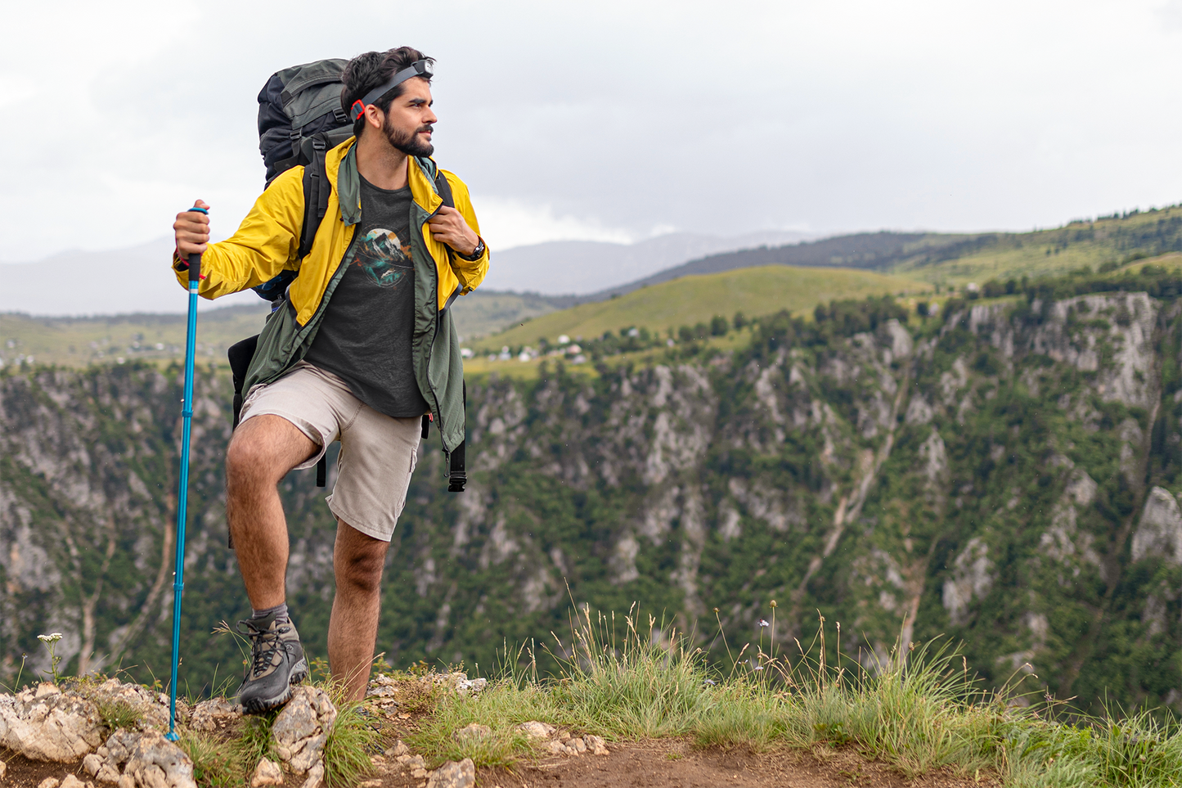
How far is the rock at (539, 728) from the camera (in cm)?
441.8
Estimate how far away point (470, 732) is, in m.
3.896
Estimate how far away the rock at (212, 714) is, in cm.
384.0
